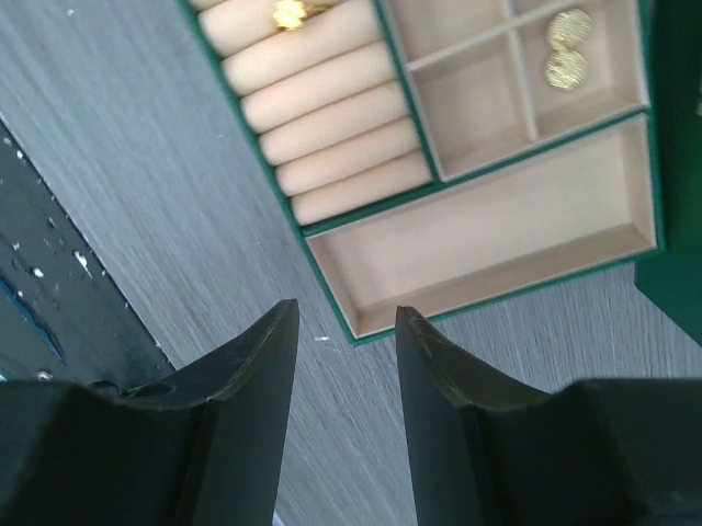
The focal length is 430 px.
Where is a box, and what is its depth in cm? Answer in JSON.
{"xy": [510, 185], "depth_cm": 20.5}
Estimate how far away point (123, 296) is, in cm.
24.2
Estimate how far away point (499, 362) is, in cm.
25.4
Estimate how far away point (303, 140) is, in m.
0.179
